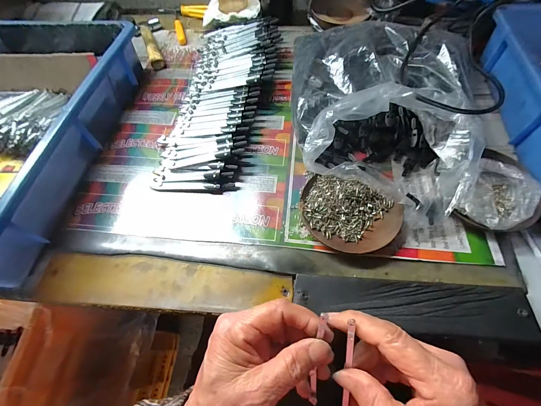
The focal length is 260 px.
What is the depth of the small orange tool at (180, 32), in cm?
52.5
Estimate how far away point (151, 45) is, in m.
0.501
